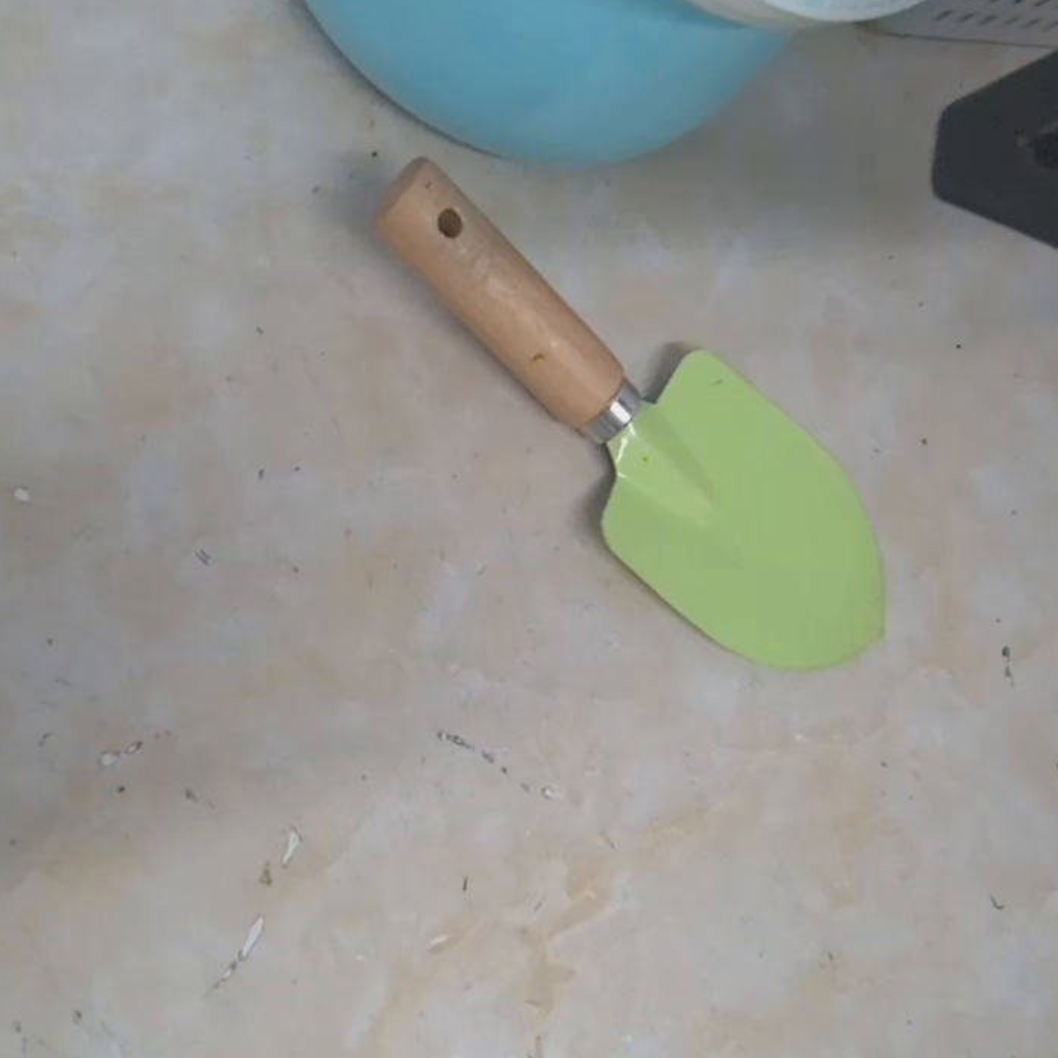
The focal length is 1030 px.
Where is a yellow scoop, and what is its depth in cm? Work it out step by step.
Position in the image: (737, 524)
Opposite edges: (383, 205), (874, 638)
Apparent size = √((874 − 383)² + (638 − 205)²) = 655 px
Actual size ≈ 18.7 cm
Depth = focal length × actual size / apparent size = 1030 × 18.7 / 655 = 29.4 cm
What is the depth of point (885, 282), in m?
0.350
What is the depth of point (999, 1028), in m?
0.296
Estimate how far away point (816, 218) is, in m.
0.347
